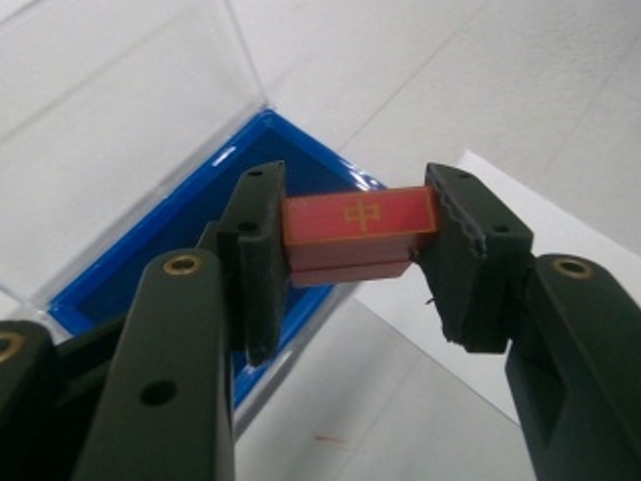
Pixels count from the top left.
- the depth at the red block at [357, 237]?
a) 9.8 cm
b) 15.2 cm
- a
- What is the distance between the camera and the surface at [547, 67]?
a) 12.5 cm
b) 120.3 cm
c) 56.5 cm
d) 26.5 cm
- d
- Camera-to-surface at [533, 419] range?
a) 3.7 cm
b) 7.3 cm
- b
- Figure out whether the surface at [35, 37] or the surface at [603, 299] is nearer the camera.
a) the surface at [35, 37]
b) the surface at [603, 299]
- b
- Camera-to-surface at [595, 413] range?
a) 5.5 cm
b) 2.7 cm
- a
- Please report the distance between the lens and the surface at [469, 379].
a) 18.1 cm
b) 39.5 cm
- a
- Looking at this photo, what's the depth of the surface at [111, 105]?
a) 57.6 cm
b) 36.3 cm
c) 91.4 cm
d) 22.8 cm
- d
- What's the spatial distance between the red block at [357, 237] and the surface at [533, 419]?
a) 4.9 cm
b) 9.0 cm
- a
